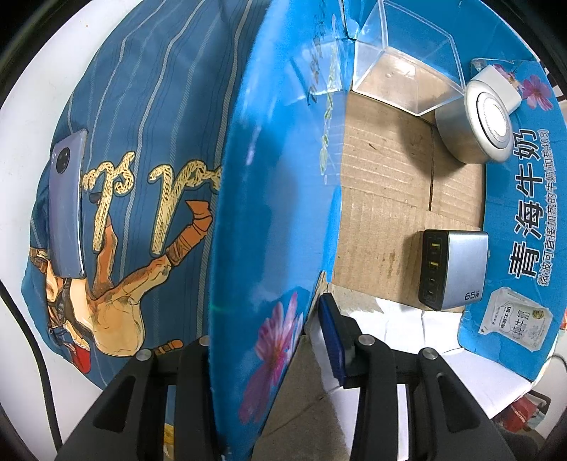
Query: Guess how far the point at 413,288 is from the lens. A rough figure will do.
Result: Approximately 15cm.
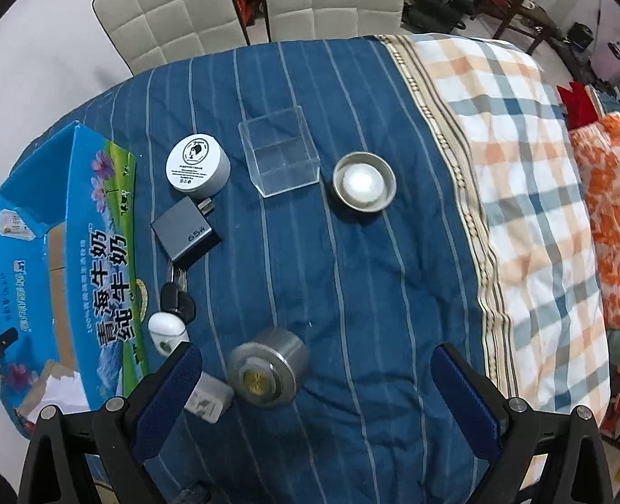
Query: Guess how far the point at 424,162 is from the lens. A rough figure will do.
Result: Approximately 26cm.
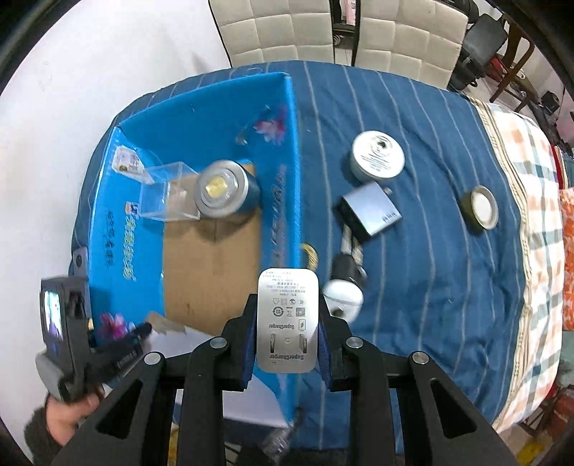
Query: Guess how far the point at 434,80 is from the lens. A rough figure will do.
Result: Approximately 54cm.
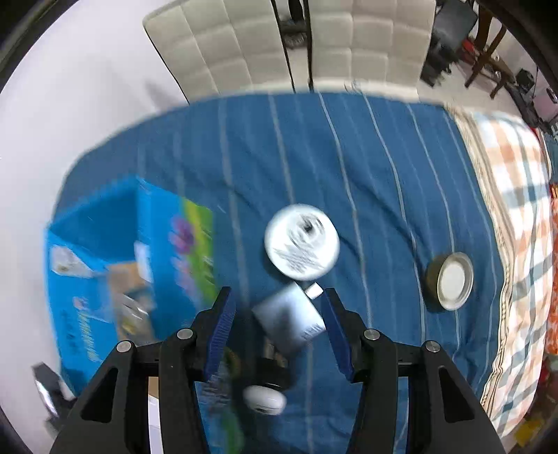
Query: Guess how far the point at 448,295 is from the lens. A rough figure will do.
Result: Approximately 18cm.
